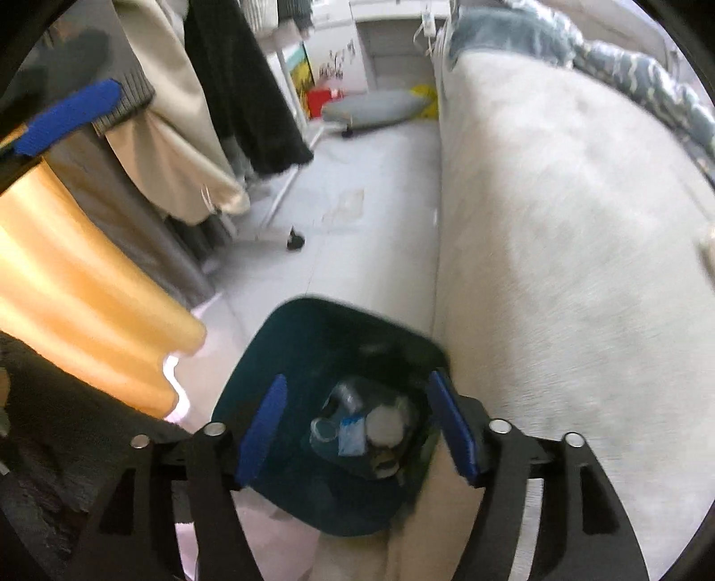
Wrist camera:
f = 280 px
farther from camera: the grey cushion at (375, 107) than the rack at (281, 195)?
Yes.
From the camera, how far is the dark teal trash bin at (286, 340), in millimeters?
I'd estimate 339 millimeters.
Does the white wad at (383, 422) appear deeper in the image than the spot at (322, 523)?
Yes.
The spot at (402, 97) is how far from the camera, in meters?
Its depth is about 1.008 meters.
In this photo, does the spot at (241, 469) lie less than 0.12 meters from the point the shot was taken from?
Yes.
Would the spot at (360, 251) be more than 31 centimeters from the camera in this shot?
Yes.
